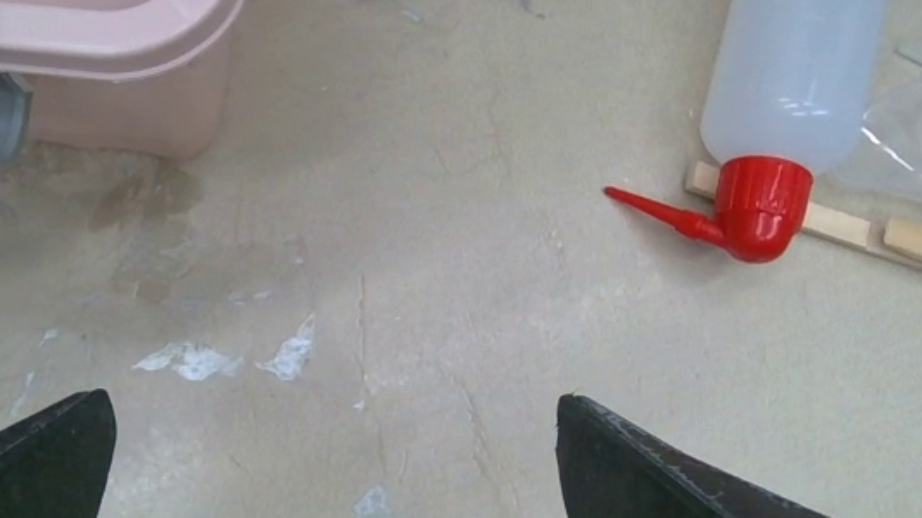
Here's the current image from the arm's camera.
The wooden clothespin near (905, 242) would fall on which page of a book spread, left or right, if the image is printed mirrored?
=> Left
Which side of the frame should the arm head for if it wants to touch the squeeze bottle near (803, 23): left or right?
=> Right
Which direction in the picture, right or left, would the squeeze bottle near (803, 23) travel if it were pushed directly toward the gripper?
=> Left
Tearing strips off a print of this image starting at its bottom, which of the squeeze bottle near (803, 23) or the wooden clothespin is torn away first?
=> The wooden clothespin
